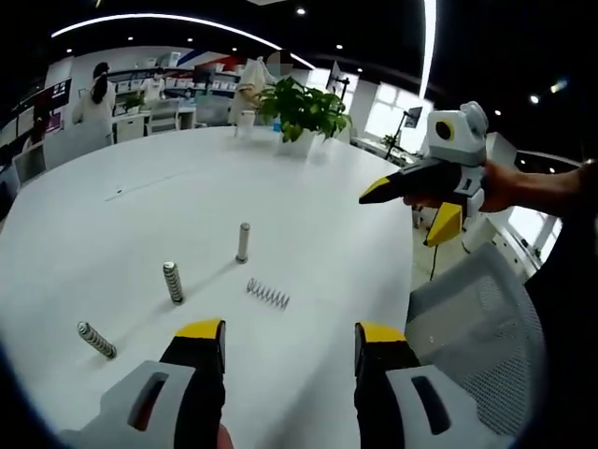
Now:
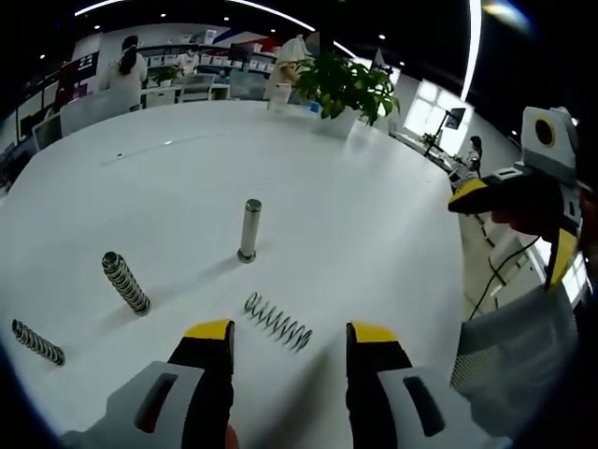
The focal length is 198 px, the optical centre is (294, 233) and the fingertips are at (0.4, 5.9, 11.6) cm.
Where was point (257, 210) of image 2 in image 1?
[248, 229]
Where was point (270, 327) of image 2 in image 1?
[264, 298]
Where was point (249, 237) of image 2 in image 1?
[244, 246]
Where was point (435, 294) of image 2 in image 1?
[386, 270]
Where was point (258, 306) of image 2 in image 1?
[255, 286]
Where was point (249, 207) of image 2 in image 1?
[242, 228]
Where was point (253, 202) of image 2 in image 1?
[245, 224]
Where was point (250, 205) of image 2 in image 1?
[243, 226]
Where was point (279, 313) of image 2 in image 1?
[269, 289]
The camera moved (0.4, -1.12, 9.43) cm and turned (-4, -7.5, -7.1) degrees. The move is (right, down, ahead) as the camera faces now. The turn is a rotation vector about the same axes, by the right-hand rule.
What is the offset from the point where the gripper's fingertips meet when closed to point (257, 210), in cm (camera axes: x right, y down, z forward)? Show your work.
In image 1: (248, 229)
Lens distortion: small
With the camera's turn undone = (248, 229) rotated by (4, 7.5, 7.1) degrees = (276, 211)
Parallax in x = 276 - 257 = 19 px
Pixels from centre = 276 - 294 = -18 px
Depth = (focal length × move right - pixels from centre × move ahead) / parallax = (198 × 0.4 - (-18) × 9.43) / 19 = (79.2 - (-169.74)) / 19 = 248.94 / 19 = 13.1 cm
Right of the camera = (x - centre x) × depth / focal length = (257 - 294) × 13.1 / 198 = -2.4 cm
Down from the camera = (y - centre y) × depth / focal length = (210 - 233) × 13.1 / 198 = -1.5 cm
Offset = (right, down, depth) - fingertips = (-2.4, -1.5, 13.1) - (0.4, 5.9, 11.6) = (-2.8, -7.4, 1.5) cm
Between the fingers? no
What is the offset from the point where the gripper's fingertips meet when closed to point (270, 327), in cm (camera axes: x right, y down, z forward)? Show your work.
In image 1: (264, 298)
Lens distortion: small
With the camera's turn undone = (264, 298) rotated by (4, 7.5, 7.1) degrees = (284, 280)
Parallax in y = 280 - 327 = -47 px
Pixels from centre = 280 - 233 = 47 px
Depth = (focal length × move down - pixels from centre × move ahead) / parallax = (198 × (-1.12) - 47 × 9.43) / (-47) = (-221.76 - 443.21) / (-47) = -664.97 / (-47) = 14.1 cm
Right of the camera ≈ -1.9 cm
Down from the camera ≈ 7.4 cm
Offset = (right, down, depth) - fingertips = (-1.9, 7.4, 14.1) - (0.4, 5.9, 11.6) = (-2.3, 1.5, 2.5) cm
Between the fingers? no
